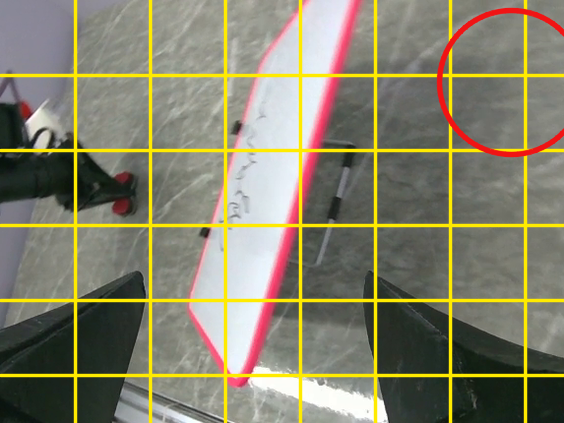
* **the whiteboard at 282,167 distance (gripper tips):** 0.159 metres
